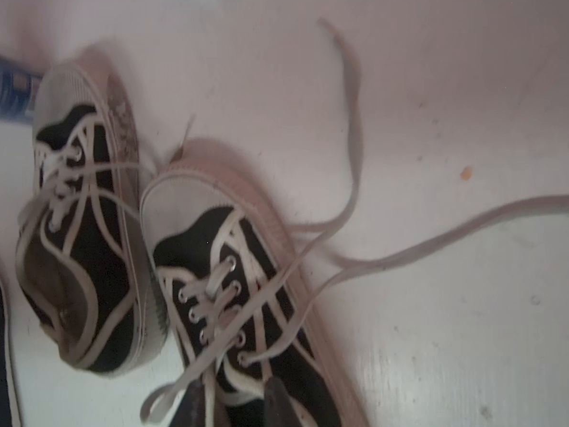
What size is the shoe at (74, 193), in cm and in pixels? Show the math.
Physical size ≈ 23.7 cm
Opposite edges: (54, 67), (104, 375)
Size in pixels = √((104 - 54)² + (375 - 67)²) = 312 px
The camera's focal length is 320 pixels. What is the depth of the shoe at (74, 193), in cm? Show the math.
Depth = focal length · physical size / size in pixels = 320 · 23.7 / 312 = 24.3 cm
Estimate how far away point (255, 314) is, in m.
0.20
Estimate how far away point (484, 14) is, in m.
0.19
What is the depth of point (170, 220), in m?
0.24
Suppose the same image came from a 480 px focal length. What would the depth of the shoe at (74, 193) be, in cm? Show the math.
Depth = focal length · physical size / size in pixels = 480 · 23.7 / 312 = 36.5 cm
